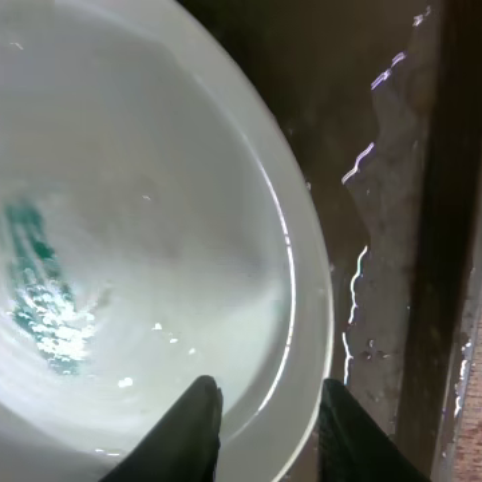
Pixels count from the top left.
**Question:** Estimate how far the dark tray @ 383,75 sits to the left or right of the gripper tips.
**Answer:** I'd say 2.9cm right.

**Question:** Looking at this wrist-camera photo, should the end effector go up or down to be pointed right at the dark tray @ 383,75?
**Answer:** Go up.

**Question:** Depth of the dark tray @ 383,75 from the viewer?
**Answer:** Close to 10.8cm.

